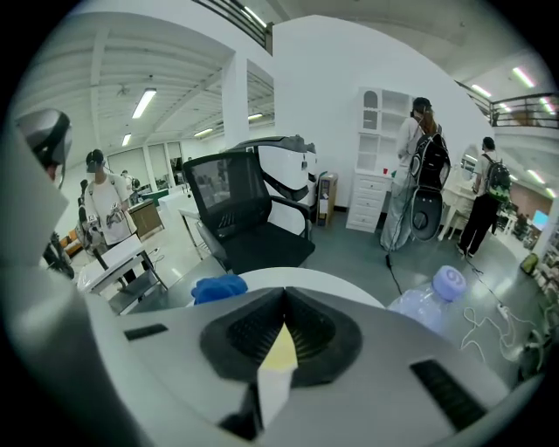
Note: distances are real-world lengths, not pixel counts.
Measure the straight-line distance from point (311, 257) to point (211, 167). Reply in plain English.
distance from point (311, 257) to point (211, 167) is roughly 3.7 ft
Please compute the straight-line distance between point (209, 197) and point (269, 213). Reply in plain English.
Point (269, 213) lies at a distance from point (209, 197) of about 1.4 ft.
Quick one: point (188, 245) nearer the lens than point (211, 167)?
no
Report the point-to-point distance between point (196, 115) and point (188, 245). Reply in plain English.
Measured in 3D, the distance from point (196, 115) to point (188, 245) is 13.0 ft.
